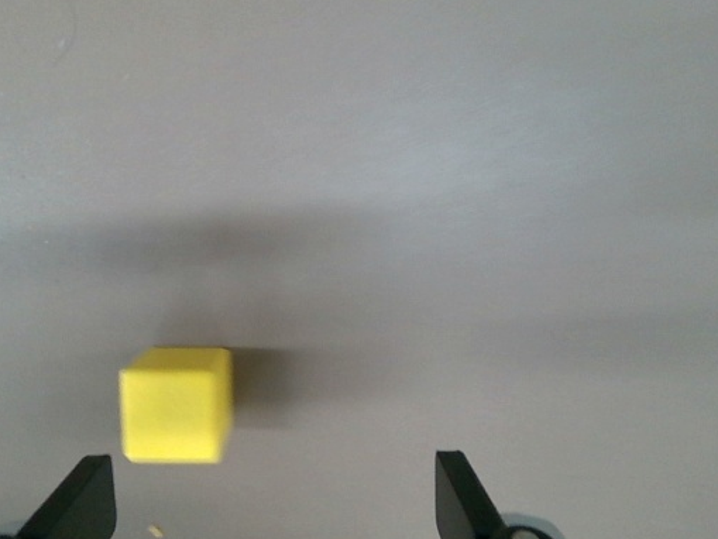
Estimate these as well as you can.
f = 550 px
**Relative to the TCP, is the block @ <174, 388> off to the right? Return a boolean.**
false

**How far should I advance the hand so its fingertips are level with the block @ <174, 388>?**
10.7 cm

